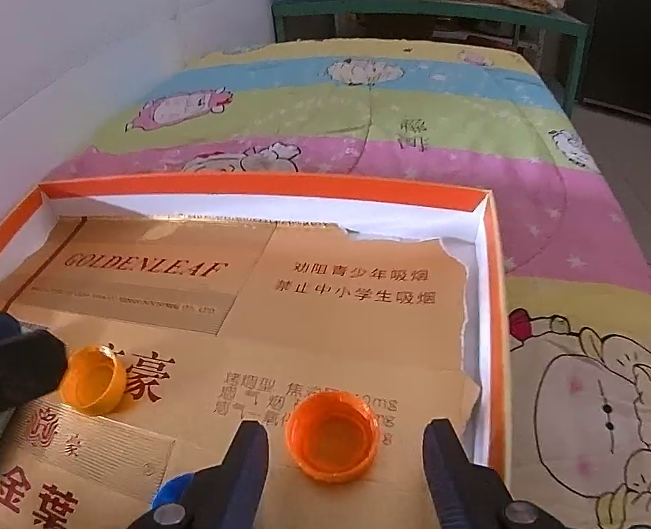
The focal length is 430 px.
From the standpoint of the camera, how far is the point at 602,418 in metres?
0.14

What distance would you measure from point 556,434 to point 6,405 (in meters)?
0.19

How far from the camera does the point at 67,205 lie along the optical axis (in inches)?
10.59

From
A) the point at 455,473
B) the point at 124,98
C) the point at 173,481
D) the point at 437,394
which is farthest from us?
the point at 124,98

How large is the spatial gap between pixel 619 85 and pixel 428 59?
1.85 meters

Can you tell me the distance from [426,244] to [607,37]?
209.7 cm

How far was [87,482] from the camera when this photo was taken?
13.4 centimetres

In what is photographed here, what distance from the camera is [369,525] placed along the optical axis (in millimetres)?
119

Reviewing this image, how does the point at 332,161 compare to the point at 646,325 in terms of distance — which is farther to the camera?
the point at 332,161

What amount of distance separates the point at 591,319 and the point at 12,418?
0.28 m

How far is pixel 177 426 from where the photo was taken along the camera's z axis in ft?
0.49

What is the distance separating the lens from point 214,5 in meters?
0.69

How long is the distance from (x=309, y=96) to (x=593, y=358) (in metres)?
0.34

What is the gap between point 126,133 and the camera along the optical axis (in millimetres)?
392

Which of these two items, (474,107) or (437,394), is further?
(474,107)

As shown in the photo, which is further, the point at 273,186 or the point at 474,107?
the point at 474,107

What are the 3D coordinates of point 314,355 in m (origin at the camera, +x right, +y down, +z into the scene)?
(-0.005, 0.036, 0.168)

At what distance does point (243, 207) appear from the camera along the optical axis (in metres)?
0.24

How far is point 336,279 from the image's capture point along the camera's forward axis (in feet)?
0.66

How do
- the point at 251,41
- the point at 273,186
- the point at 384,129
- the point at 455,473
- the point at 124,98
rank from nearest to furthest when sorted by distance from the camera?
the point at 455,473, the point at 273,186, the point at 384,129, the point at 124,98, the point at 251,41

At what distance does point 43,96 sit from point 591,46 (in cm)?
211.9

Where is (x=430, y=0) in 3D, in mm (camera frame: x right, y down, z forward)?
(252, -687, 927)

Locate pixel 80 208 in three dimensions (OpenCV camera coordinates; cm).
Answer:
(-17.3, -4.4, 26.8)
